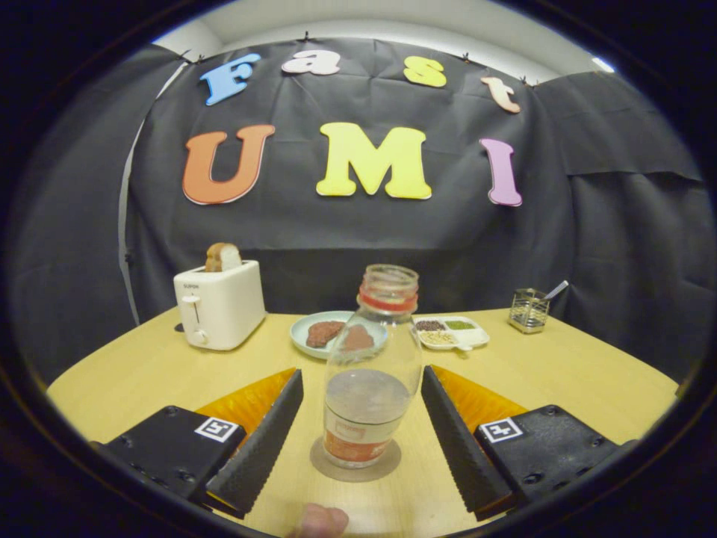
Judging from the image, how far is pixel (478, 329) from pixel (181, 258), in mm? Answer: approximately 847 millimetres
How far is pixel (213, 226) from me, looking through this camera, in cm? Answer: approximately 61.0 centimetres
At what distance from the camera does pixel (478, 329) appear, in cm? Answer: approximately 50.3 centimetres
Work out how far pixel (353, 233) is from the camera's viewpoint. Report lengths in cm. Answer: approximately 66.3 centimetres
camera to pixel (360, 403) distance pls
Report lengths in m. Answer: approximately 0.113 metres
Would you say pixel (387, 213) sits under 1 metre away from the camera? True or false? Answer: true
